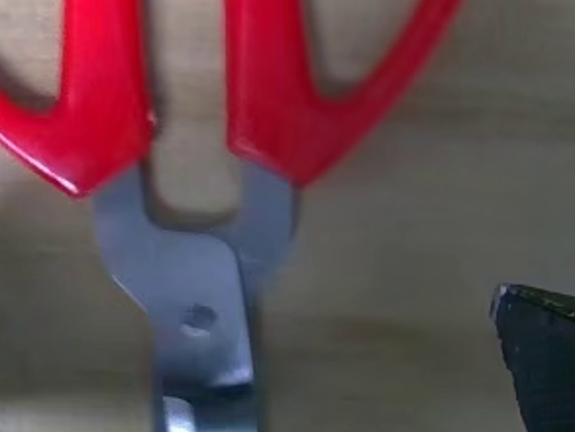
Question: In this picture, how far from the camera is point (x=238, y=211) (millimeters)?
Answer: 110 millimeters

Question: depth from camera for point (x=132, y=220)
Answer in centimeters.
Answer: 10.5 centimeters

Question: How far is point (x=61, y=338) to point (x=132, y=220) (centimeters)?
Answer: 2.0 centimeters

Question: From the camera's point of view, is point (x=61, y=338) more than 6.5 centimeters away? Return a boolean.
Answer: True

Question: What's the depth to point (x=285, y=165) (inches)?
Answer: 4.2 inches

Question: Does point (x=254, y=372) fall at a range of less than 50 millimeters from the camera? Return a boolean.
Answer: False

